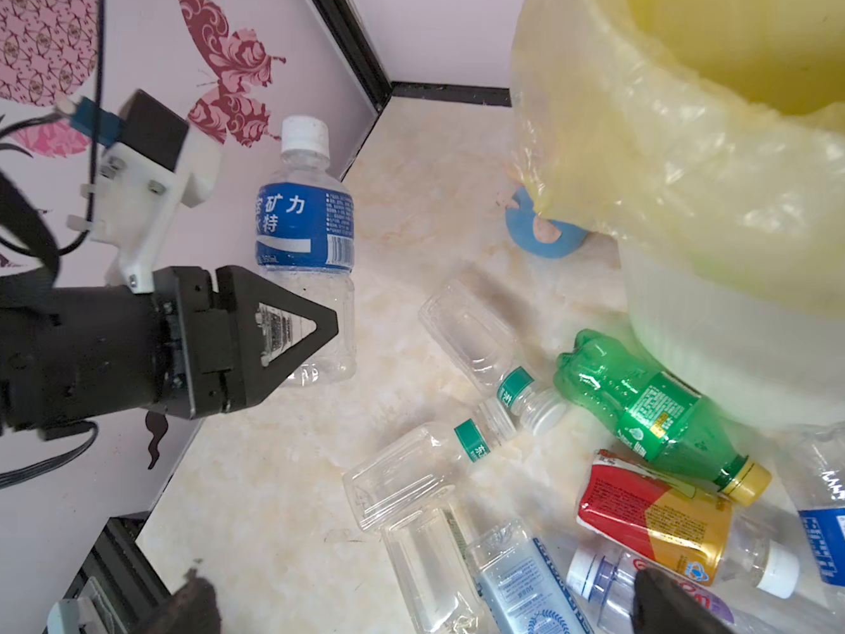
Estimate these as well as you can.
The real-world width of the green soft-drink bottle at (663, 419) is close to 2.3 in.
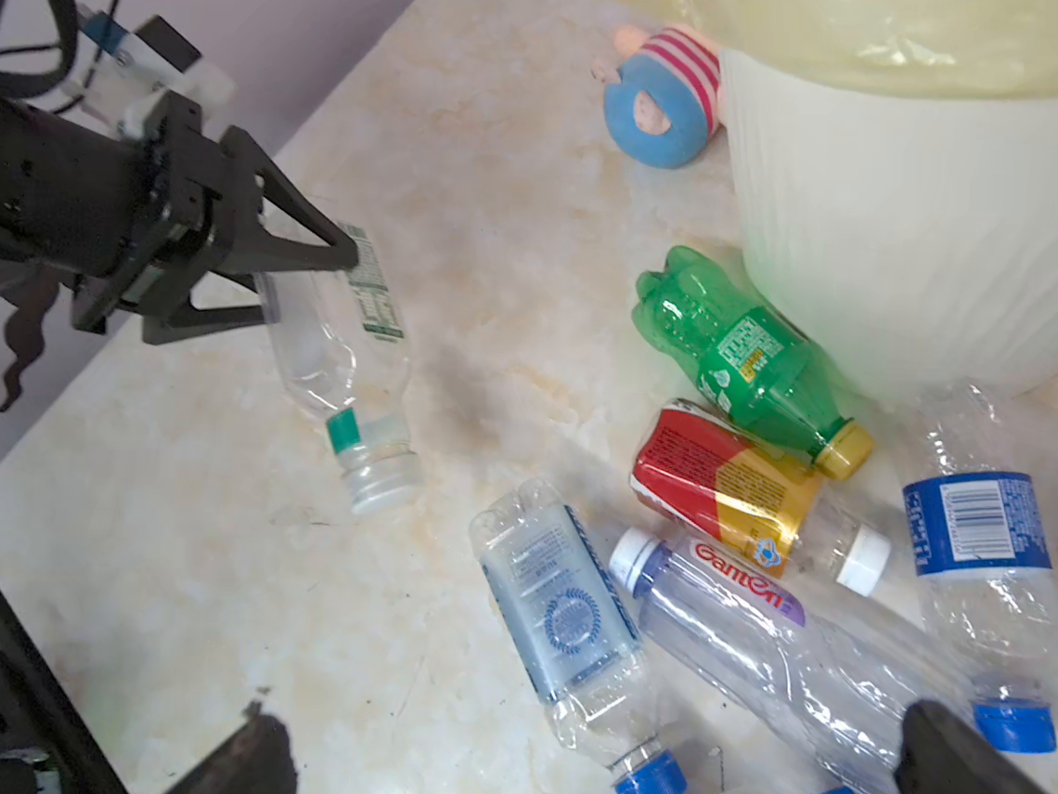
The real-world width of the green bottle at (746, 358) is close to 2.2 in.
